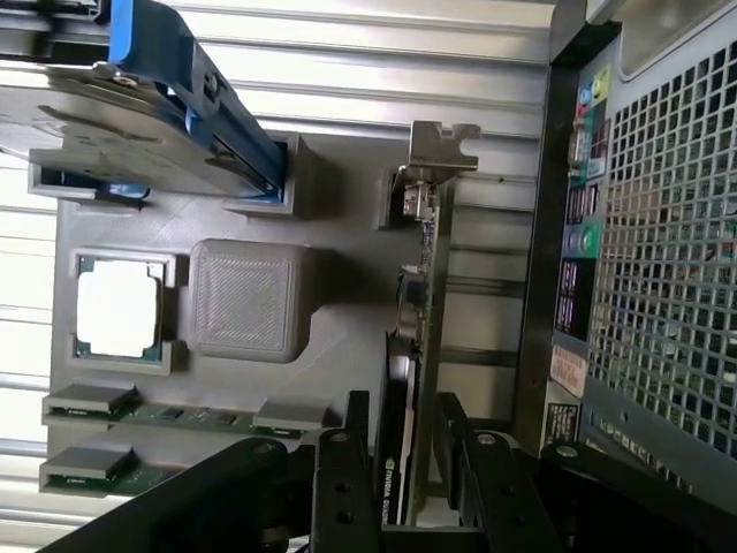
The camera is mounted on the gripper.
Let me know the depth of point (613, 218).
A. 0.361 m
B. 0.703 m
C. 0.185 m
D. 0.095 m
C

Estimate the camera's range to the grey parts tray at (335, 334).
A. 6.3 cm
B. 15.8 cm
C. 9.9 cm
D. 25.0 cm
D

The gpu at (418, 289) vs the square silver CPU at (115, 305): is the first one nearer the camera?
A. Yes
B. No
A

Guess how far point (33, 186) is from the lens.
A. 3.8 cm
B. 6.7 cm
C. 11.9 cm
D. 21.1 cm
D

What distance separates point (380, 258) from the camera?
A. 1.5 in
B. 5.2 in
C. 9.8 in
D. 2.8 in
C

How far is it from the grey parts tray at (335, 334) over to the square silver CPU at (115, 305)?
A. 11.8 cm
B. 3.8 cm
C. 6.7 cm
A

